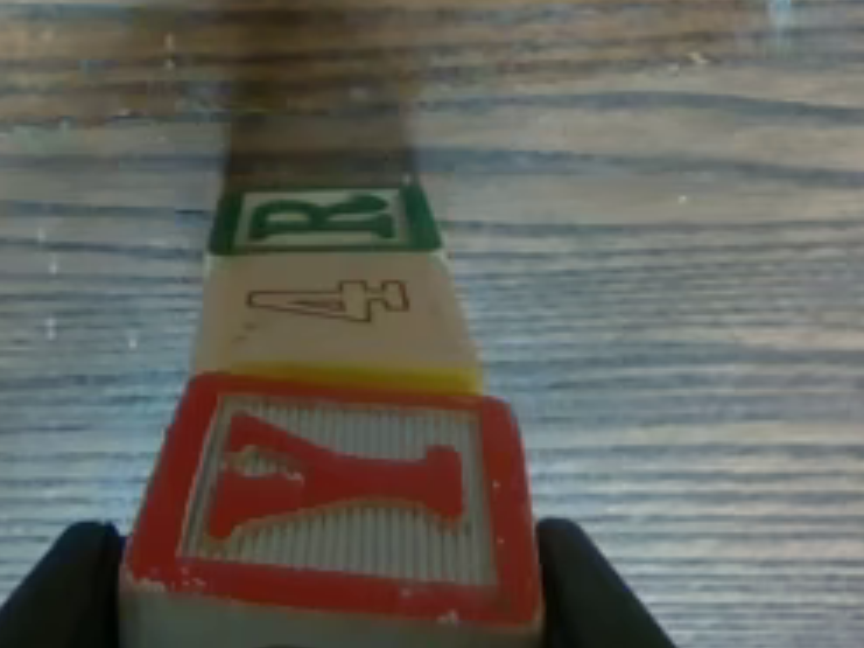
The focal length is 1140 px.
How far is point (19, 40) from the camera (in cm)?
16.4
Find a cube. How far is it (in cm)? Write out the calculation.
Position in the image: (330, 593)
Opposite edges: (120, 595), (536, 595)
Size in the image = 536 - 120 = 416 px
Real size ≈ 3.0 cm
Depth = focal length × real size / size in the image = 1140 × 3.0 / 416 = 8.2 cm
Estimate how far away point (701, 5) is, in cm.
16.1
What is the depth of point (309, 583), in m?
0.082
